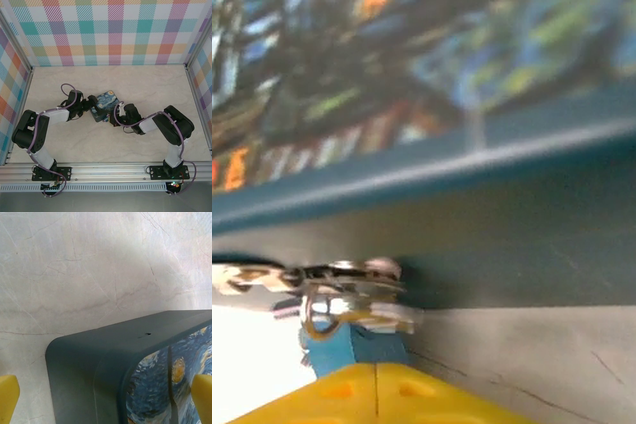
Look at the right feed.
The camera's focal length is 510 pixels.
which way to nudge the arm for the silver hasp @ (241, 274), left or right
left

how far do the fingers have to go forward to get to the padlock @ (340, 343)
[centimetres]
0.6

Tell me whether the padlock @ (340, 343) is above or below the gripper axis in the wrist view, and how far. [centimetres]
up 0.6

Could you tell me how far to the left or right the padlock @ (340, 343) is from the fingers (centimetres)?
left 0.7

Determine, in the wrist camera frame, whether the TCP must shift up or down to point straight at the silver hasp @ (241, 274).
up

